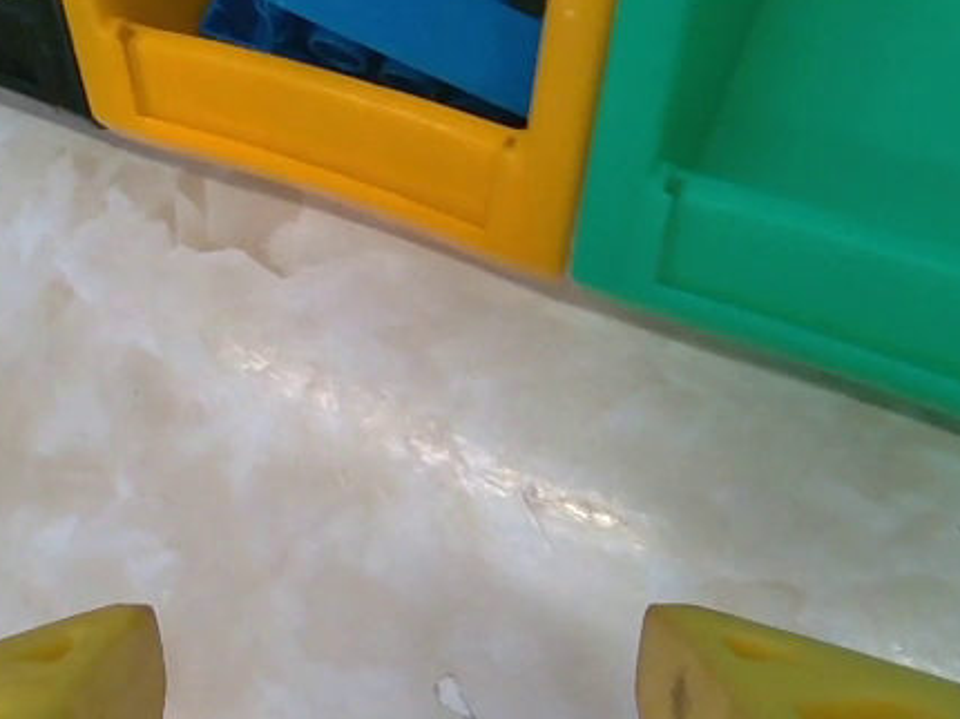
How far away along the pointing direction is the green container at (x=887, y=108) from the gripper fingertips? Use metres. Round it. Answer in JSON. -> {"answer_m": 0.11}
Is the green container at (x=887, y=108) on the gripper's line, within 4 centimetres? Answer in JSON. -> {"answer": false}
